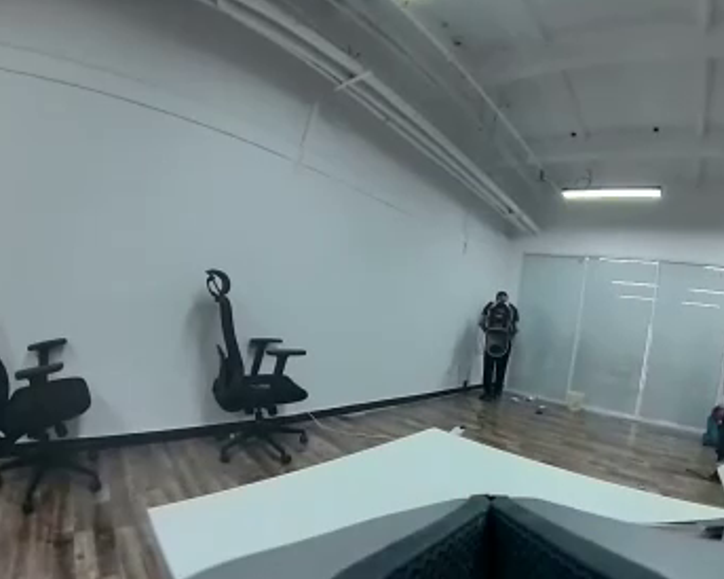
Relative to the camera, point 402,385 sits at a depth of 3.40m.
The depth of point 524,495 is 0.39m.
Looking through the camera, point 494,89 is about 3.22m away.
